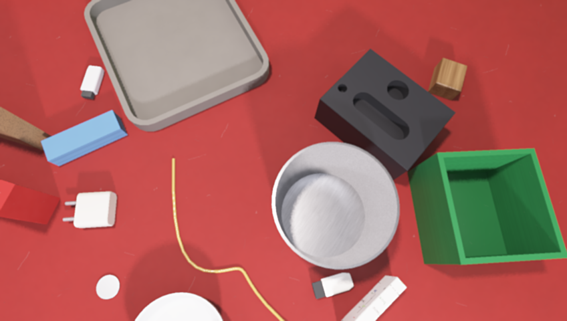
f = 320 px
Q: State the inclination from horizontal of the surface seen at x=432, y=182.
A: Approx. 90 deg
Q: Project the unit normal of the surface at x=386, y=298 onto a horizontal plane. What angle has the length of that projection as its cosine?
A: Approx. 90 deg
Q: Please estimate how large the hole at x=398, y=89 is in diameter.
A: Approx. 27 millimetres
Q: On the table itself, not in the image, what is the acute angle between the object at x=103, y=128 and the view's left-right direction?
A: Approx. 29 deg
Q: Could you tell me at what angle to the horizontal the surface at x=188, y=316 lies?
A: Approx. 0 deg
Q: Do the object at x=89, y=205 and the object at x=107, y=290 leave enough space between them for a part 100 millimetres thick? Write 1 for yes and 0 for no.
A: 0
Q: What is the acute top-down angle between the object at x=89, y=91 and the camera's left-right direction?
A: Approx. 84 deg
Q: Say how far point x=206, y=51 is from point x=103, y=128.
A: Approx. 175 millimetres
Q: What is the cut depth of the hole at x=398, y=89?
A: Approx. 18 millimetres
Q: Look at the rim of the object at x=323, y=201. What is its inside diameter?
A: Approx. 120 millimetres
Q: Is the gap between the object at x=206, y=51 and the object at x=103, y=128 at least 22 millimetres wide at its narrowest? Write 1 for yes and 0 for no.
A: 0
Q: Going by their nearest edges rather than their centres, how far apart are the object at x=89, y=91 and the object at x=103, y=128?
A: Approx. 40 millimetres
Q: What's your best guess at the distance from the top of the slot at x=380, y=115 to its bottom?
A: Approx. 18 millimetres
